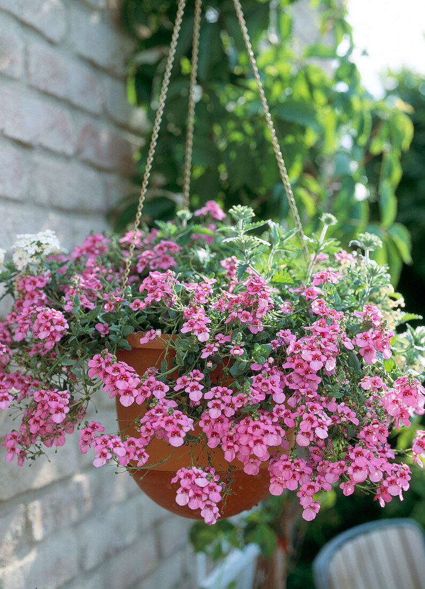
<question>From this vantage point, how far off is the terracotta pot near (182, 453)?
1: 0.47 meters 2: 0.87 meters</question>
<answer>2</answer>
<question>The pink flower cluster near (111, 446) or the green leaf near (298, 113), farther from camera?
1: the pink flower cluster 2: the green leaf</question>
<answer>2</answer>
<question>Please report the distance between the lens and the brick near (64, 77).
1: 1.26 meters 2: 2.37 meters 3: 8.33 meters 4: 4.44 meters</question>
<answer>1</answer>
<question>Tell me the distance between the camera and the white flower near (34, 247).
1: 2.01 meters 2: 0.44 meters 3: 4.31 meters 4: 0.94 meters</question>
<answer>4</answer>
<question>Check: the point at (246, 398) nearer than 0.4 meters to camera?
1: Yes 2: No</question>
<answer>2</answer>
